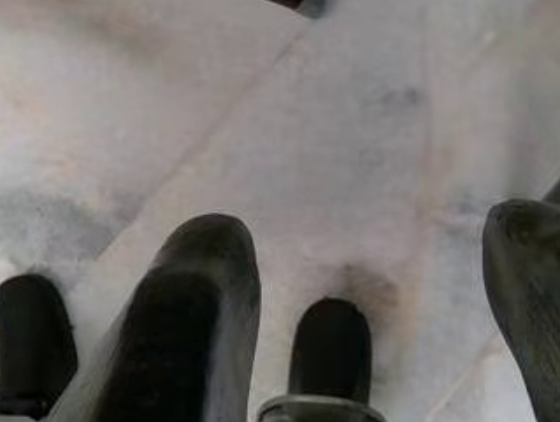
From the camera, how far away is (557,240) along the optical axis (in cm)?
8.0

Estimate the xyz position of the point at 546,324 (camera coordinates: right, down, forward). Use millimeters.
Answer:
(30, 13, 79)

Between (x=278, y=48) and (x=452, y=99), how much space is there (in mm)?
170

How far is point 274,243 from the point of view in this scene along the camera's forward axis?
2.183ft

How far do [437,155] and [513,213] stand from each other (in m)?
0.571

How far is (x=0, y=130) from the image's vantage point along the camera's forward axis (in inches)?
27.36

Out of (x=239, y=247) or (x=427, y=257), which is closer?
(x=239, y=247)

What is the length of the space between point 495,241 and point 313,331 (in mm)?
549

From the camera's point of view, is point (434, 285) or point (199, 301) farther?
point (434, 285)

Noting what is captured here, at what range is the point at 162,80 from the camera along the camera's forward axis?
0.678 metres

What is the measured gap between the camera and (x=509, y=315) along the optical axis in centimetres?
9.3

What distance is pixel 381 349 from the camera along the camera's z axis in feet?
2.155

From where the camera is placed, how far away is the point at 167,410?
6.0 centimetres

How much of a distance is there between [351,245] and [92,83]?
29.3cm

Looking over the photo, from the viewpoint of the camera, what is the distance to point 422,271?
653mm

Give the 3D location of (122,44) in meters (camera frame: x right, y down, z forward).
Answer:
(-0.152, -0.161, 0.683)

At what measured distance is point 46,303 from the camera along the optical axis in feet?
2.179

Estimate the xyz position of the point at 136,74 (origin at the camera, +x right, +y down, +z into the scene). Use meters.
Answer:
(-0.138, -0.131, 0.681)

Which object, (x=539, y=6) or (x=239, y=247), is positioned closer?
(x=239, y=247)

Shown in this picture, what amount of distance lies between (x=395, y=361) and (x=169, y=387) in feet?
2.022

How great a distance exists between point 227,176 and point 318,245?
10.7 cm
